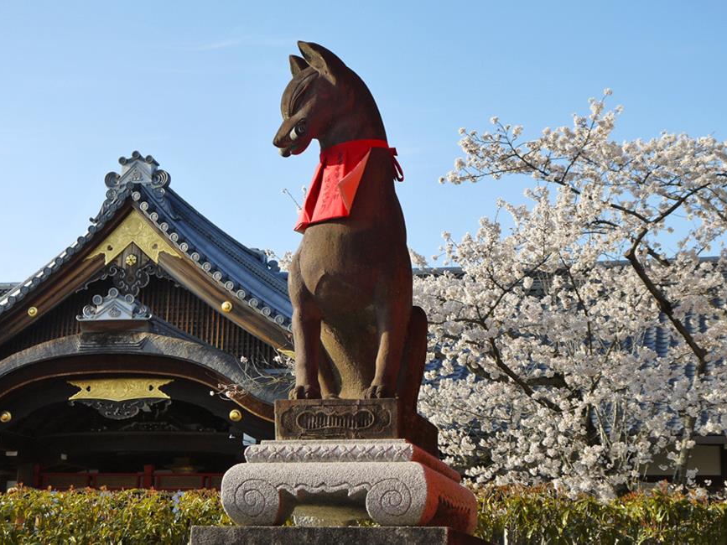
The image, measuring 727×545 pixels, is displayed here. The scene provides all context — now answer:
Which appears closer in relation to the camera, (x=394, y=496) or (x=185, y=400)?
(x=394, y=496)

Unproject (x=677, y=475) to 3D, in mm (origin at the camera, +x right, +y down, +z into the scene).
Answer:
(3173, 2052, 10246)

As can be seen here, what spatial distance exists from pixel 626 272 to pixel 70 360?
6.33 m

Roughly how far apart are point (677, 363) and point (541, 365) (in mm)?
1584

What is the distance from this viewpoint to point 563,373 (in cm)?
1062

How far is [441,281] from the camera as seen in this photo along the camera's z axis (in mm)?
11056

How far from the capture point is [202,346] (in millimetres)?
10920

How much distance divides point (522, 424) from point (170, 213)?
4.95 metres

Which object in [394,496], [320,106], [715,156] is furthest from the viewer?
[715,156]

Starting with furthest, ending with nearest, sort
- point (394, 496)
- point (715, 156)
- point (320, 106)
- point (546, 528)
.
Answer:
point (715, 156) > point (546, 528) > point (320, 106) > point (394, 496)

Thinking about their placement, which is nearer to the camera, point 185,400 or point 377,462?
point 377,462

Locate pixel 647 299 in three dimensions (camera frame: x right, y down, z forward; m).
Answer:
(3.07, 0.29, 10.98)

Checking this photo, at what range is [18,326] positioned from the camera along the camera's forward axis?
40.1 ft

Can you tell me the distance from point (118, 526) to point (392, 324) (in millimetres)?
4112

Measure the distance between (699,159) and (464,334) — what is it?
294cm

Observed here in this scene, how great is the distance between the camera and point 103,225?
12082mm

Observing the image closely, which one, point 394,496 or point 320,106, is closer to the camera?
point 394,496

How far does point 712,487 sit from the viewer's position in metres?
12.2

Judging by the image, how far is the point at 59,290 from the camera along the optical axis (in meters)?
12.1

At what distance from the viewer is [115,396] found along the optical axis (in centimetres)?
1148

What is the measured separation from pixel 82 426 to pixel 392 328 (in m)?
9.35

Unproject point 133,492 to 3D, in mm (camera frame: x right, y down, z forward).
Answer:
(-2276, 2181, 10052)

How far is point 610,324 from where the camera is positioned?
11.0 metres
